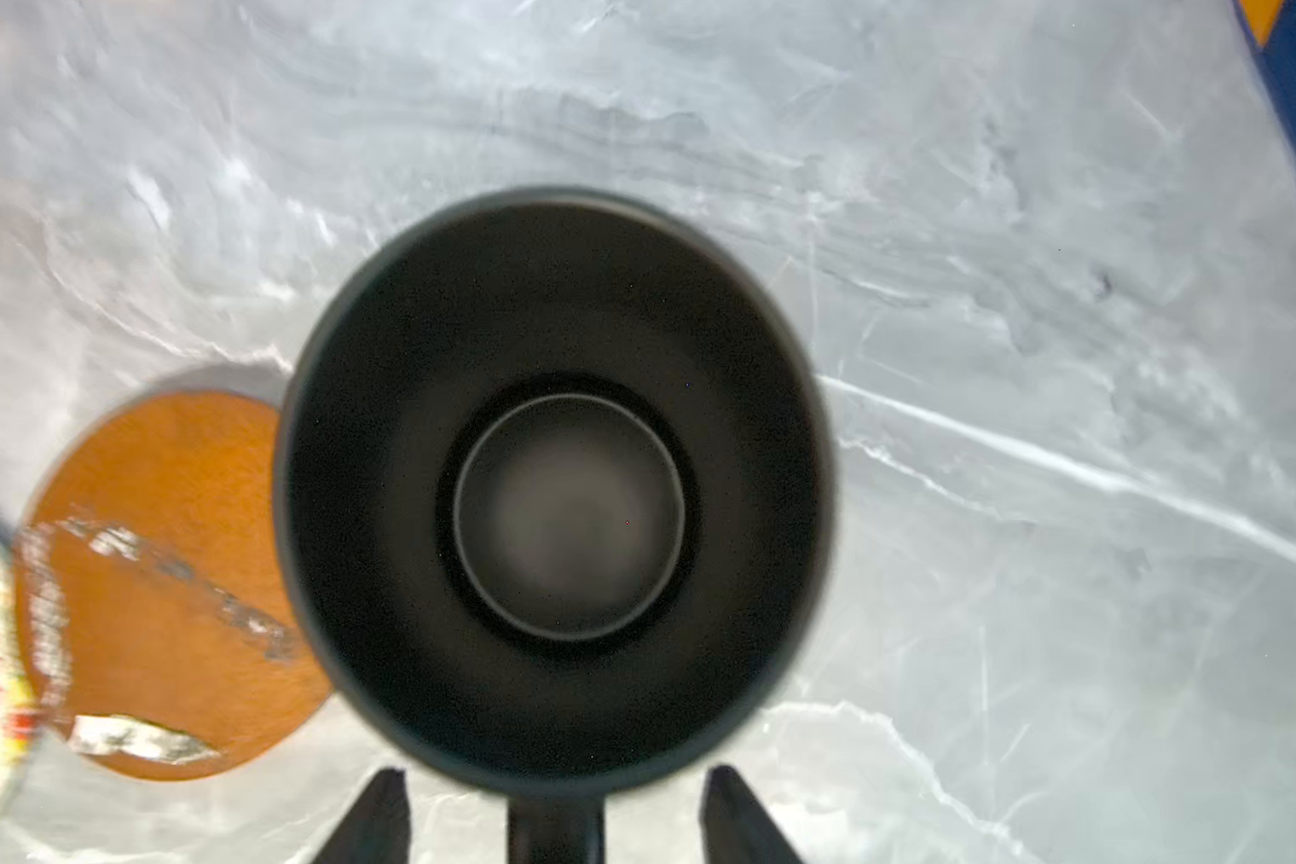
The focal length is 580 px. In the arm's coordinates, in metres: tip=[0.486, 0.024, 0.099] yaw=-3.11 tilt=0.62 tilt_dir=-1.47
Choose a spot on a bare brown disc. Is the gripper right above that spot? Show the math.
Bare brown disc: at (161, 640)
Spot straight below the gripper: (559, 796)
Gap right in the picture ≈ -0.123 m
Gap up in the picture ≈ 0.016 m
Picture right, in the arm's axes = (cos(yaw), sin(yaw)) = (cos(-3.11), sin(-3.11)) = (-1.000, -0.032)
Picture up, in the arm's axes = (-sin(yaw), cos(yaw)) = (0.032, -1.000)
Move = gap right × picture right + gap up × picture up = -0.123 × (-1.000, -0.032) + 0.016 × (0.032, -1.000) = (0.124, -0.012) m
Goal = tip + move = (0.486, 0.024) + (0.124, -0.012) = (0.610, 0.012) m
Length of the move = √(0.124² + (-0.012)²) = 0.125 m
Lined up (within 0.02 m)? 0.125 ≥ 0.02, so no
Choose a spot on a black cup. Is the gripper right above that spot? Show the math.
Black cup: at (553, 504)
Spot straight below the gripper: (559, 796)
Gap right in the picture ≈ -0.005 m
Gap up in the picture ≈ 0.052 m
Picture right, in the arm's axes = (cos(yaw), sin(yaw)) = (cos(-3.11), sin(-3.11)) = (-1.000, -0.032)
Picture up, in the arm's axes = (-sin(yaw), cos(yaw)) = (0.032, -1.000)
Move = gap right × picture right + gap up × picture up = -0.005 × (-1.000, -0.032) + 0.052 × (0.032, -1.000) = (0.007, -0.052) m
Goal = tip + move = (0.486, 0.024) + (0.007, -0.052) = (0.493, -0.028) m
Length of the move = √(0.007² + (-0.052)²) = 0.052 m
Lined up (within 0.02 m)? 0.052 ≥ 0.02, so no
